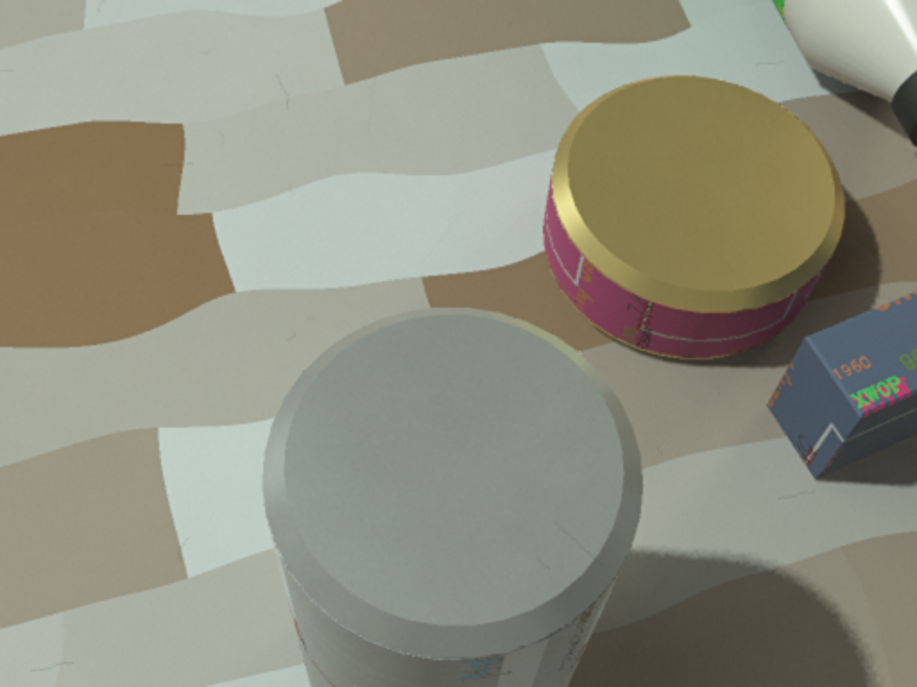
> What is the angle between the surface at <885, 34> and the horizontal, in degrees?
59
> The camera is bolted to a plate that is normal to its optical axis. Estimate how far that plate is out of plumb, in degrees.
60
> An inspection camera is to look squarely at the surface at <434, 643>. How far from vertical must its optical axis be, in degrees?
45
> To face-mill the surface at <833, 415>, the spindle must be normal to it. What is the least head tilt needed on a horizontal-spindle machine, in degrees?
0
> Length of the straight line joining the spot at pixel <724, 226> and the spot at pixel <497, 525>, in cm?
16.8
